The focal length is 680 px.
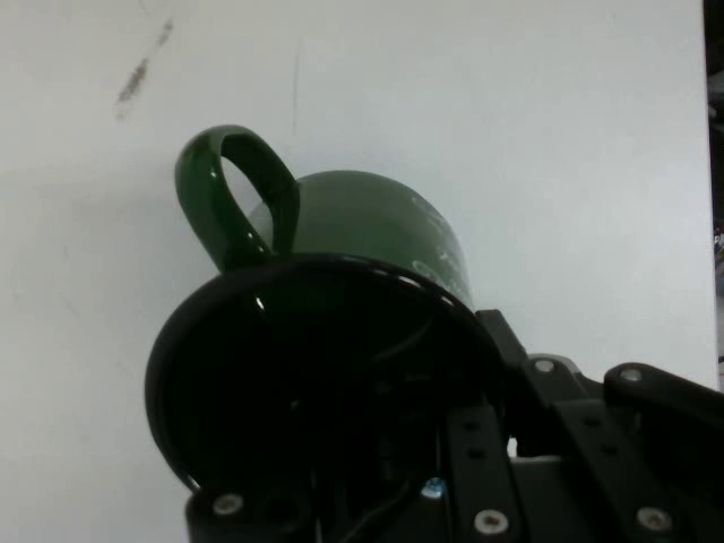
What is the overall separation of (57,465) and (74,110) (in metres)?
0.158

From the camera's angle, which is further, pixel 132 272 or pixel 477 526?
pixel 132 272

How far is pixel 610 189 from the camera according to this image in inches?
11.19

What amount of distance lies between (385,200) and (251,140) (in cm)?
4.2

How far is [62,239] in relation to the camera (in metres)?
0.300

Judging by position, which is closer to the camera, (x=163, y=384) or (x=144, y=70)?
(x=163, y=384)

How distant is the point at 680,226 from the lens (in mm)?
284

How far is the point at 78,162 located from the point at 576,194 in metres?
0.212

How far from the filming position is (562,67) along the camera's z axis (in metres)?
0.281

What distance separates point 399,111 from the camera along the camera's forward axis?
0.287 m

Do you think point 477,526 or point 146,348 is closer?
point 477,526

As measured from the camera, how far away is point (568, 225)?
28.6cm

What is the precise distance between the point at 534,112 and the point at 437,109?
0.131 feet

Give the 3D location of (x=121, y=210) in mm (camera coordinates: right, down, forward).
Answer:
(-104, -26, 298)

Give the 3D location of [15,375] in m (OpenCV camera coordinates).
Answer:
(-0.154, 0.046, 0.307)

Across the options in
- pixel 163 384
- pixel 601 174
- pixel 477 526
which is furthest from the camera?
pixel 601 174

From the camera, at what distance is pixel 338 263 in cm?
14.6

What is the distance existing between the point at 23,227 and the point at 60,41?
0.082 meters

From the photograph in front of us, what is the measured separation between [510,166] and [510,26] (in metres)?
0.056

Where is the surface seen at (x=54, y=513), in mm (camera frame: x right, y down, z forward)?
(-139, 110, 312)

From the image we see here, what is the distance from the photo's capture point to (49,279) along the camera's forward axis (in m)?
0.303

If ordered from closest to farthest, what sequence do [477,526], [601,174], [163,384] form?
[477,526] → [163,384] → [601,174]

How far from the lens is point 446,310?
0.501ft
